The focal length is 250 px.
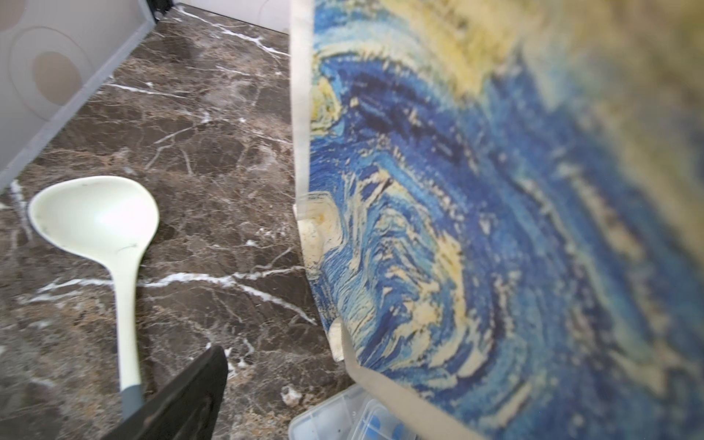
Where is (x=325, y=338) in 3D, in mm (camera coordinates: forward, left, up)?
(228, 22, -103)

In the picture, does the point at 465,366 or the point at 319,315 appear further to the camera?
the point at 319,315

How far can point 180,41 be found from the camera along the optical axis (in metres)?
0.36

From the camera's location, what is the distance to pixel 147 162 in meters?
0.27

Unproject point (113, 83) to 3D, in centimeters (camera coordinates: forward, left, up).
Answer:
(30.6, 29.4, 15.8)

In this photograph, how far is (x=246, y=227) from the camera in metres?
0.26

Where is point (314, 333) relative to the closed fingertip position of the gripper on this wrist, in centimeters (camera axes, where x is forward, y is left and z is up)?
(13.3, 3.2, -4.9)

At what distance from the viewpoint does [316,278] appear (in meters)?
0.24

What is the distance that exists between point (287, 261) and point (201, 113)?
0.22 m

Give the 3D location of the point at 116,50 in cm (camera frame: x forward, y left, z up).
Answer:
(37.9, 35.8, 24.4)

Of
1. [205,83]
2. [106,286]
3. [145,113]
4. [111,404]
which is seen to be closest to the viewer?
[111,404]

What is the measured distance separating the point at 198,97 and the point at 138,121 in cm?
7.3

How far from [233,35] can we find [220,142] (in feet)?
0.69

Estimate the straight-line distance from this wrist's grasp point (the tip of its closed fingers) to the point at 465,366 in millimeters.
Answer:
50

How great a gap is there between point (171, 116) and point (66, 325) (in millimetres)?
224

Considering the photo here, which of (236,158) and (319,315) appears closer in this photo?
(319,315)

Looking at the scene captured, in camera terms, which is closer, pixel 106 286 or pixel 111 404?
pixel 111 404

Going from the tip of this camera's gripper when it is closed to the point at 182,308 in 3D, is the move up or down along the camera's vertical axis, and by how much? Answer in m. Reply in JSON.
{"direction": "down", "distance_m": 0.023}

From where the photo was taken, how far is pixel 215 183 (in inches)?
10.82

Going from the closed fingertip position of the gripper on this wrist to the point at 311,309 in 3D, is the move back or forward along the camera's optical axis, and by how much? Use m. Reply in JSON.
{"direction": "forward", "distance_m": 0.142}

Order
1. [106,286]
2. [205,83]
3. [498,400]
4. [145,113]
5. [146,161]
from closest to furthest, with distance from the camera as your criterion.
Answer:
[498,400]
[106,286]
[146,161]
[145,113]
[205,83]

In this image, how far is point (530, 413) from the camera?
66mm

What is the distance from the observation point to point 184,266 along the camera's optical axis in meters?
0.23

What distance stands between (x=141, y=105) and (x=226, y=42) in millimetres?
162

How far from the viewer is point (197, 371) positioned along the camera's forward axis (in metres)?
0.08

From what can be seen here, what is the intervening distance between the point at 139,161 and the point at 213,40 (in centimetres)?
22.7

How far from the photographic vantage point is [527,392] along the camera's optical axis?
68mm
